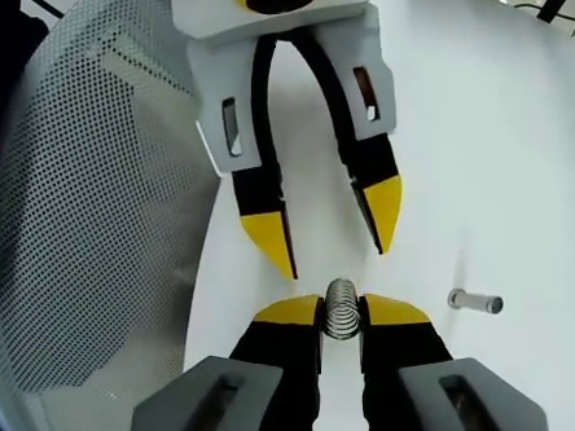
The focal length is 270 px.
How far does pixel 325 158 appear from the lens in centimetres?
21.6

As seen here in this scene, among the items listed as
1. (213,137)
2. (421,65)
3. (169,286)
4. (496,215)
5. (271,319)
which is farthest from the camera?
(169,286)

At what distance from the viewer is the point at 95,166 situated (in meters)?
0.176

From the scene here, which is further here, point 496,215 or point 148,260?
point 148,260

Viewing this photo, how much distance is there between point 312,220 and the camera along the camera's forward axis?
207 mm

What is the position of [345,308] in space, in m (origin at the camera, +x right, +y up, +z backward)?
(0.024, -0.042, -0.115)

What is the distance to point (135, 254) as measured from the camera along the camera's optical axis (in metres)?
0.223

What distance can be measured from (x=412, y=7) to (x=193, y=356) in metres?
0.444

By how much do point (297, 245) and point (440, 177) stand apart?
12.8 cm

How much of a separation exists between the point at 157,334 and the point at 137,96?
0.226m

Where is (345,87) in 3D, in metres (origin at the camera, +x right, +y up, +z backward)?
(0.024, 0.056, -0.110)

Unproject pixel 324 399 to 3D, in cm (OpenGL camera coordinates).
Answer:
(2.1, -14.3, -17.7)

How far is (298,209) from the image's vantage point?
8.31 inches

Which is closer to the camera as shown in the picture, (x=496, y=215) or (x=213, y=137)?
(x=213, y=137)

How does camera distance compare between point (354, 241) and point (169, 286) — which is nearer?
point (354, 241)

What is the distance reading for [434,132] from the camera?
0.206m

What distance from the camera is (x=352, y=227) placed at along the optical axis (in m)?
0.202

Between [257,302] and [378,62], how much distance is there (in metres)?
0.177

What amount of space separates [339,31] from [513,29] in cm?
36.0

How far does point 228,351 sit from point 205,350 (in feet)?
0.068

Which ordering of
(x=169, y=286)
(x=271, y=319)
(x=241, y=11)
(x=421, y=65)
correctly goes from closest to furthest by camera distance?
(x=241, y=11)
(x=271, y=319)
(x=421, y=65)
(x=169, y=286)

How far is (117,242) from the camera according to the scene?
205 millimetres

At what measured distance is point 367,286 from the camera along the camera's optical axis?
0.191 meters
